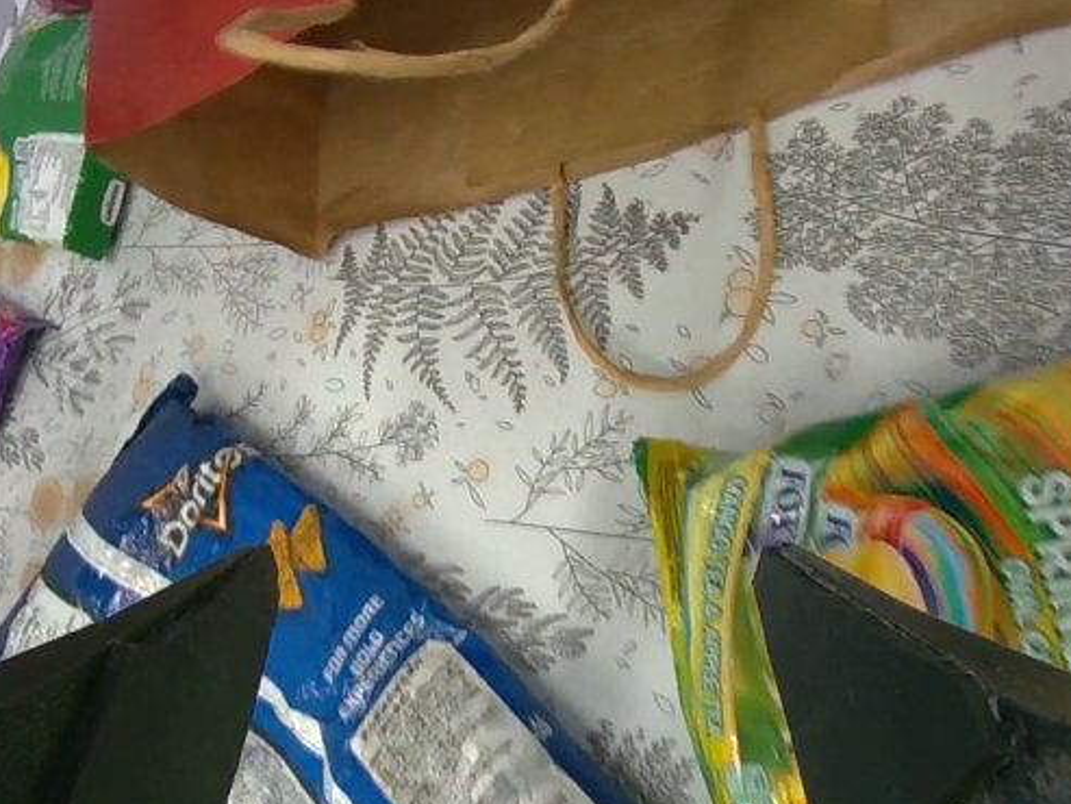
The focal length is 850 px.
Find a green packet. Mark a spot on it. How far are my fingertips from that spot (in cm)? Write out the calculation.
Where the fingertips would meet: at (516, 566), depth ~ 14.9 cm
Green packet: at (38, 187), depth ~ 45.9 cm
Forward = object depth - fingertip depth = 45.9 - 14.9 = 31.0 cm
Right of the fingertips ~ -26.2 cm
Down from the fingertips ~ -16.7 cm
Straight-line distance = sqrt(forward**2 + right**2 + down**2) = sqrt(31.0**2 + (-26.2)**2 + (-16.7)**2) = 43.9 cm
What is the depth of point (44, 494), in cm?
44.5
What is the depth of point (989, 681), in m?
0.084
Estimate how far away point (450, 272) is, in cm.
33.1
